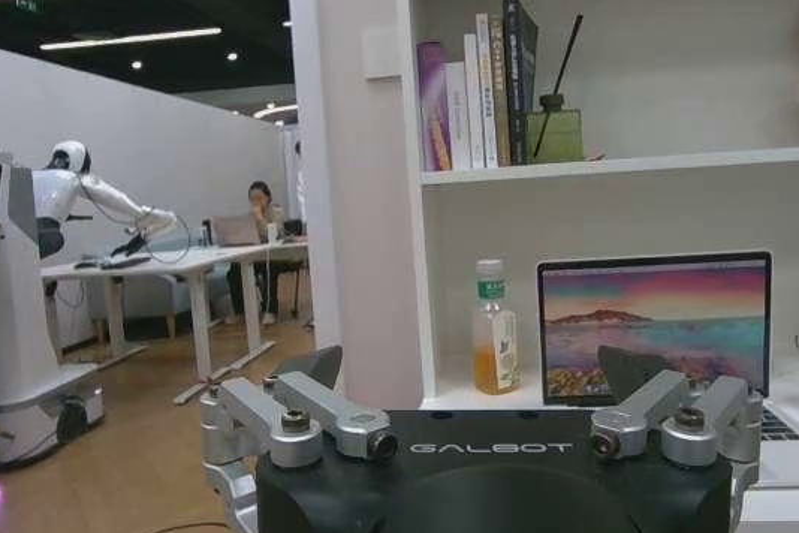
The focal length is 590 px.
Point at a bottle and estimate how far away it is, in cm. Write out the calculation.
Pixel: (494, 324)
Edges: (496, 259), (496, 394)
Size in pixels = 394 - 259 = 135 px
True size ~ 20.5 cm
Depth = focal length * true size / size in pixels = 590 * 20.5 / 135 = 89.6 cm
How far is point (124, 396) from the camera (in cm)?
329.1
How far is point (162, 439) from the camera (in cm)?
268.4
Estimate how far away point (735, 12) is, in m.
1.047
